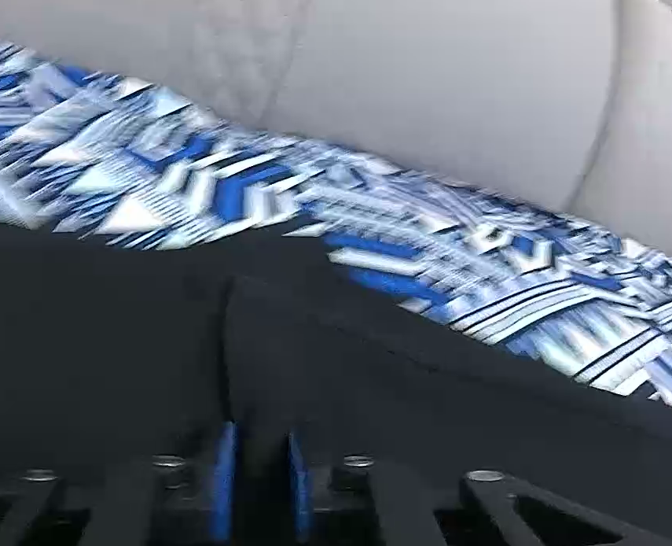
**Question:** What distance separates the spot at column 481, row 171 from the spot at column 174, row 48? (in centimetres) Answer in JSON.
**Answer:** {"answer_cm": 27.1}

**Question:** Need depth of the spot at column 288, row 39 from the camera. (in centimetres) Answer in JSON.
**Answer:** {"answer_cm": 42.3}

**Question:** I need to know: is the spot at column 174, row 48 nearer the camera than the spot at column 83, row 218 is? Answer in JSON.
**Answer:** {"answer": false}

**Question:** Find the depth of the spot at column 626, row 89. (in centimetres) Answer in JSON.
**Answer:** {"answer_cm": 48.2}

**Question:** How much distance separates the camera from the spot at column 481, row 171? (in centimetres) Answer in JSON.
**Answer:** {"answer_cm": 48.9}

**Question:** Find the depth of the spot at column 106, row 529. (in centimetres) Answer in JSON.
**Answer:** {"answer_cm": 7.2}

**Question:** How far off is the spot at column 468, row 146 from whoever took this picture? (in centimetres) Answer in JSON.
**Answer:** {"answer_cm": 47.7}

**Question:** Measure the straight-line distance from the spot at column 468, row 146 to the spot at column 106, row 529. (in centimetres) Answer in JSON.
**Answer:** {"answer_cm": 45.2}

